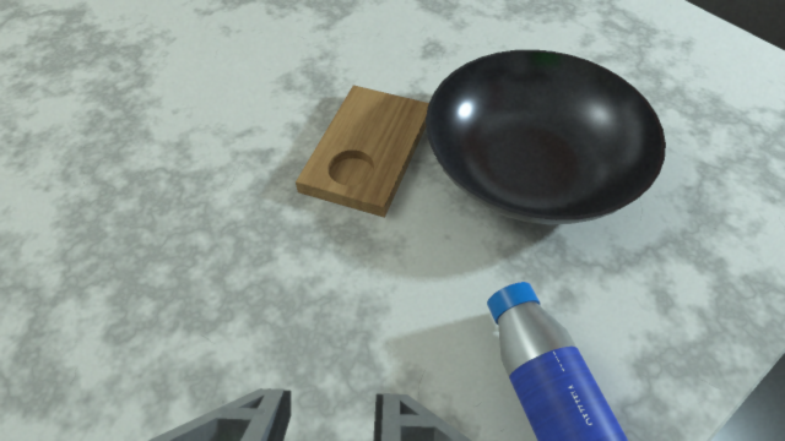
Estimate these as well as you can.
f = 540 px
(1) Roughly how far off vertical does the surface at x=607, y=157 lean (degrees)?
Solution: 58
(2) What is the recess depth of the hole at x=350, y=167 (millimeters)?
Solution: 10
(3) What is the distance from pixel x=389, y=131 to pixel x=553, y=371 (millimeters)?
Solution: 227
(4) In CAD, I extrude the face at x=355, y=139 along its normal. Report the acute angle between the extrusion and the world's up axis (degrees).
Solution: 0
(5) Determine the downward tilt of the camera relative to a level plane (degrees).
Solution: 55
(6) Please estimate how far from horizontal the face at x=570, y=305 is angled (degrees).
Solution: 0
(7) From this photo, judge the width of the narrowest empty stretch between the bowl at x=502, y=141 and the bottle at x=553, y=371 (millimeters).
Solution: 43
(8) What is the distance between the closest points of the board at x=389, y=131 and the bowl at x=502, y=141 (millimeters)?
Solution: 19
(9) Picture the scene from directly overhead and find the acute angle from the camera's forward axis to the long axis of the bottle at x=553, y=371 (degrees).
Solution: 17
